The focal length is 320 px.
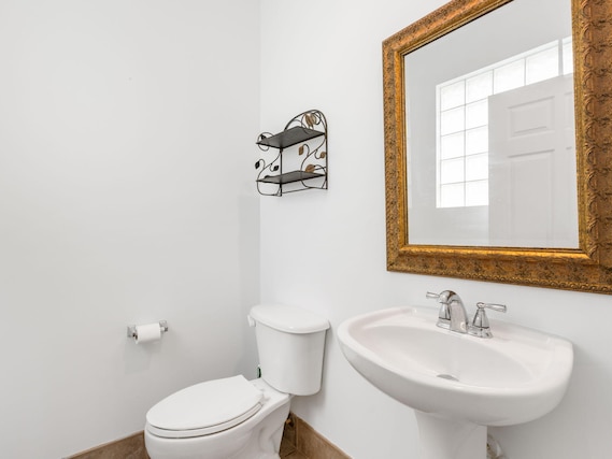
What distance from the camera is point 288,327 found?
138cm

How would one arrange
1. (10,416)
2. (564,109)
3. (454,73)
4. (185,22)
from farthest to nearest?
(185,22), (10,416), (454,73), (564,109)

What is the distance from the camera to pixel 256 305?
1.79m

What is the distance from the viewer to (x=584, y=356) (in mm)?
763

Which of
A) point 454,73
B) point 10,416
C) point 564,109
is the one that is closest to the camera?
point 564,109

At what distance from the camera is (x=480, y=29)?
0.96 metres

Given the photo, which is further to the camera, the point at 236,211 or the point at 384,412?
the point at 236,211

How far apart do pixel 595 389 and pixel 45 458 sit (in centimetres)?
199

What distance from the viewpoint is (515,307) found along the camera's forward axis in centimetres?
88

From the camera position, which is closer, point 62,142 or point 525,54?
point 525,54

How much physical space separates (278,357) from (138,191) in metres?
1.04

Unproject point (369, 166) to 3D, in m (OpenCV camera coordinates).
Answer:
(0.26, -0.26, 1.28)

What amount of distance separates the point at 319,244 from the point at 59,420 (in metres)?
1.36

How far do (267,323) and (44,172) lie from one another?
1.14 metres

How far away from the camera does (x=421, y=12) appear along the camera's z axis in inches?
43.7

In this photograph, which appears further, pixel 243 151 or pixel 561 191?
pixel 243 151

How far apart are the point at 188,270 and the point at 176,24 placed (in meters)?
1.29

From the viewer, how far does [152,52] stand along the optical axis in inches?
63.6

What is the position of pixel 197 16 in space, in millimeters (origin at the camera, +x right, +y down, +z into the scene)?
(-587, -1154, 1740)

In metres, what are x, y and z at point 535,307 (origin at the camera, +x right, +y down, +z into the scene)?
(0.62, 0.21, 0.85)

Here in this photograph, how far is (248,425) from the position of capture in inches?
49.5

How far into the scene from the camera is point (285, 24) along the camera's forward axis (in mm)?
1751

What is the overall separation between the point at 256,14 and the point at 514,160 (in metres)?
1.78
